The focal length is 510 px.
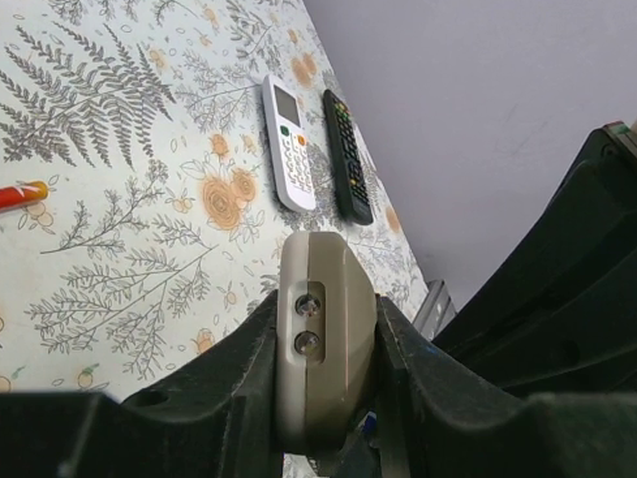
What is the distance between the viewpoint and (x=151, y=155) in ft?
1.178

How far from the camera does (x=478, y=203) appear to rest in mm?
745

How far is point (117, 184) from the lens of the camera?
0.325 m

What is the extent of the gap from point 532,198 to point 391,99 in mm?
248

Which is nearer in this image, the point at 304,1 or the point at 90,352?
the point at 90,352

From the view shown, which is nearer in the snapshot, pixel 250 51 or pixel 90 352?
pixel 90 352

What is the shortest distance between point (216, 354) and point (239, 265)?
0.306 m

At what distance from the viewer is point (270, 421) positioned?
3.89 inches

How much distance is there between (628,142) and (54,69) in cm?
31.0

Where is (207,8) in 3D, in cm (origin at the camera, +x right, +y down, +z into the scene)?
(-10.5, -21.9, 48.8)

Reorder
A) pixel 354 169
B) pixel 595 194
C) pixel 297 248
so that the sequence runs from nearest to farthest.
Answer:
pixel 297 248, pixel 595 194, pixel 354 169

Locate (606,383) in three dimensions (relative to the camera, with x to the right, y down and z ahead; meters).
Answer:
(0.090, 0.045, 0.155)

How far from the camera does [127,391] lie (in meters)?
0.282

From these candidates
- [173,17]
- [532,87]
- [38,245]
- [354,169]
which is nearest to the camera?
[38,245]

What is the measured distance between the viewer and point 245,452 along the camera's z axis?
7.3cm

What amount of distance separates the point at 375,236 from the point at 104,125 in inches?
15.34

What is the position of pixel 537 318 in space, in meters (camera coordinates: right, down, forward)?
(0.069, 0.025, 0.158)

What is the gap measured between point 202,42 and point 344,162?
21.1 centimetres

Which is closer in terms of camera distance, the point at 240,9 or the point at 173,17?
the point at 173,17

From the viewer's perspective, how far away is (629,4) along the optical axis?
1.984 feet

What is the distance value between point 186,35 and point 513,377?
39.9 cm

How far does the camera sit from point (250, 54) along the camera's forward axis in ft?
1.736

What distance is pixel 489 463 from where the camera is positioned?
0.044 meters
